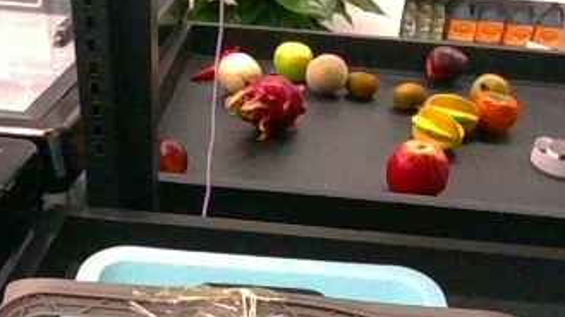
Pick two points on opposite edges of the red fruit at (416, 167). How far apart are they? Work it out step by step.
Real size ~ 9.5 cm
Edges: (387, 167), (449, 167)
Size in pixels = 449 - 387 = 62 px
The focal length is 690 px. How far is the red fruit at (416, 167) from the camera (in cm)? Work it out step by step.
Distance = focal length * real size / size in pixels = 690 * 9.5 / 62 = 105.7 cm
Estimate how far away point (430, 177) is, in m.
1.058
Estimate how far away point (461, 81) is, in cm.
155.5
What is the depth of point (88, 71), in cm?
77.2
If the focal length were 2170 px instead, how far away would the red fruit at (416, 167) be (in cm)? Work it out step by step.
Distance = focal length * real size / size in pixels = 2170 * 9.5 / 62 = 332.5 cm
